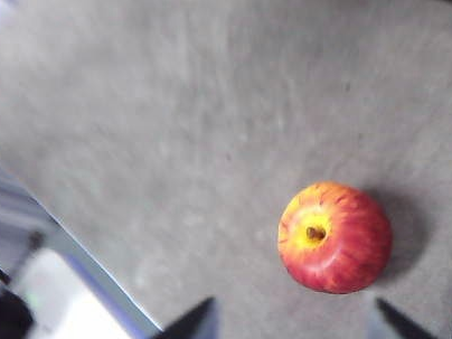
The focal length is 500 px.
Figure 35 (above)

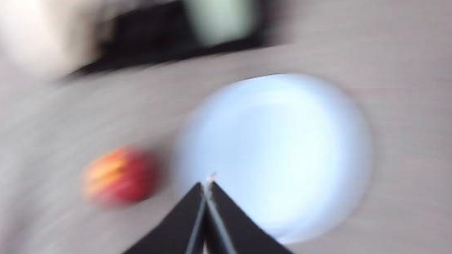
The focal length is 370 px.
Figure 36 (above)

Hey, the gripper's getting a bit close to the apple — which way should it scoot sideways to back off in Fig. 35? left
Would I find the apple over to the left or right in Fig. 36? left
